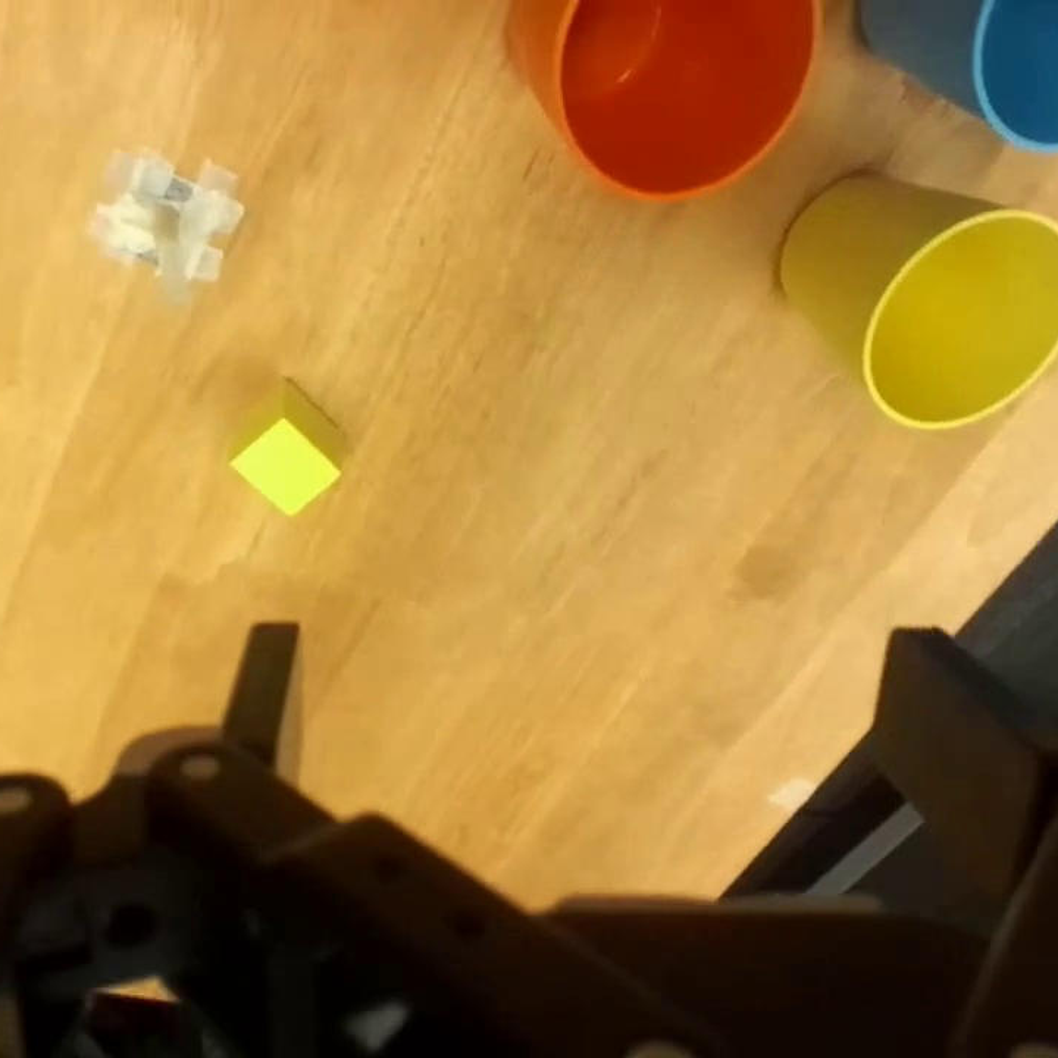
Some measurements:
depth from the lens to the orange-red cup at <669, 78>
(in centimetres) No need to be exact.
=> about 35 cm
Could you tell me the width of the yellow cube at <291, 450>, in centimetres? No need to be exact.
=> about 4 cm
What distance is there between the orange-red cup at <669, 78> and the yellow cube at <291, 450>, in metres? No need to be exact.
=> about 0.18 m
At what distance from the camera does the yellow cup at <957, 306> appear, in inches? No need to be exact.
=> about 16 in
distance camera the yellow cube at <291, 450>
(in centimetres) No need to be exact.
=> about 40 cm
